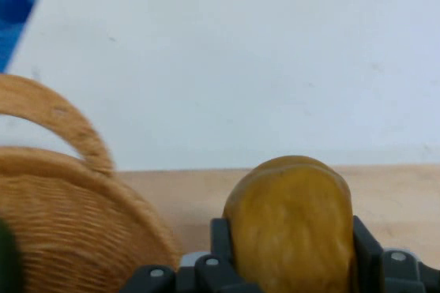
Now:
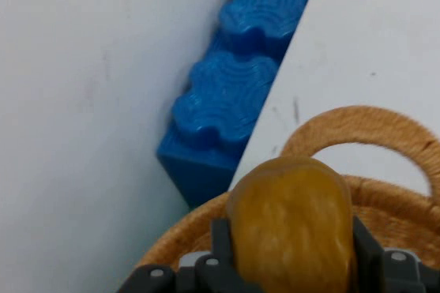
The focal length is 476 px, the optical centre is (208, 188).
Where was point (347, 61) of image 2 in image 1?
[90, 27]
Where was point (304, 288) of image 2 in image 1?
moved
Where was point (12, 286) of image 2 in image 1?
out of view
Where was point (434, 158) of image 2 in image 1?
[67, 124]
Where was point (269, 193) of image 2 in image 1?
moved
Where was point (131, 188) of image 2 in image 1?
out of view
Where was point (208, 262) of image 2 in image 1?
on the gripper
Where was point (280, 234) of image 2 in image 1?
moved
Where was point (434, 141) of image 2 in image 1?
[65, 108]
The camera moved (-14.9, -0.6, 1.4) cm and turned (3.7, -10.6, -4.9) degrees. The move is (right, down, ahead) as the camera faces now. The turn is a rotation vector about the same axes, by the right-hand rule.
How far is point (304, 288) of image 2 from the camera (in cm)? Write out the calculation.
Same point in image 1: it moved, so can't triangulate
Depth by eye ≈ 15.9 cm
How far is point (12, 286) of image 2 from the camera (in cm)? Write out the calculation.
Same point in image 1: out of view, so can't triangulate
Depth by eye ≈ 46.5 cm
